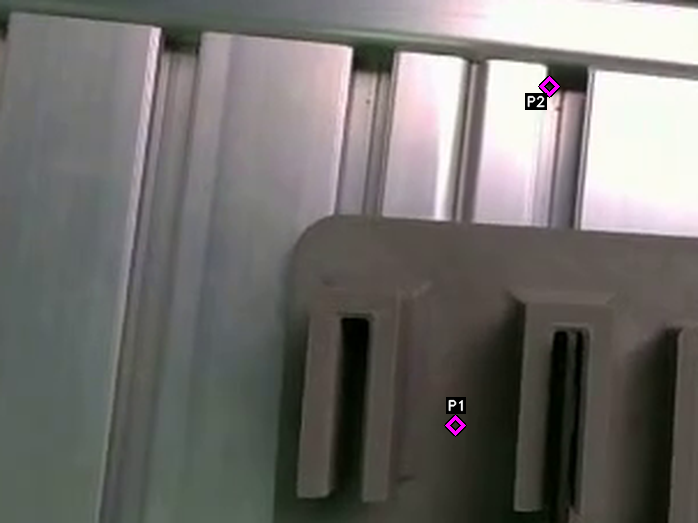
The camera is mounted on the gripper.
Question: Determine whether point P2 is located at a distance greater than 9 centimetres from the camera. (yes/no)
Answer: yes

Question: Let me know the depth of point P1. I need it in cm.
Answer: 18 centimetres

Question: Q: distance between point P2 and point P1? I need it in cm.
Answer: 7 centimetres

